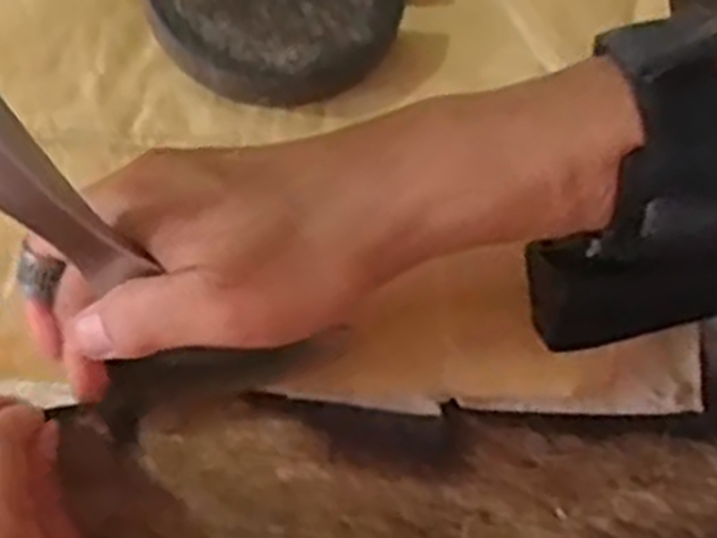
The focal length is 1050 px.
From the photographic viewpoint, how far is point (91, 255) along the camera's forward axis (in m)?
0.282

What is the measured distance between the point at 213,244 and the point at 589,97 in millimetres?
105

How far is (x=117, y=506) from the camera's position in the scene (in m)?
0.336

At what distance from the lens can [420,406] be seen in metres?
0.363

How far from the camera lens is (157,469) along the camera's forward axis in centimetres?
34.6

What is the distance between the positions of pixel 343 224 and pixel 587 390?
136 millimetres

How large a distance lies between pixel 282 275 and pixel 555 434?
140 mm

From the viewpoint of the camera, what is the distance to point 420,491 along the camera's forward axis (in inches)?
14.05

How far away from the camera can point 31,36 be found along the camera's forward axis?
1.251ft

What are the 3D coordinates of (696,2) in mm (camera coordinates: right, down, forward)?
(127, -102, 428)

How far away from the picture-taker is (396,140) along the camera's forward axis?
0.946 feet

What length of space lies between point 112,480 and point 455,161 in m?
0.155

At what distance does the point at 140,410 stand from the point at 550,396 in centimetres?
13.9

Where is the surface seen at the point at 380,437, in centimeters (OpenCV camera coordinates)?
(0.6, 5.7, 36.0)

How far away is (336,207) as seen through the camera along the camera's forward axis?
11.04 inches

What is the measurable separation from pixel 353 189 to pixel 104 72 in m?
0.148

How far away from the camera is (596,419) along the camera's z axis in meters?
0.376

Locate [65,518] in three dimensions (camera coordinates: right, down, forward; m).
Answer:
(-0.090, 0.077, 0.313)
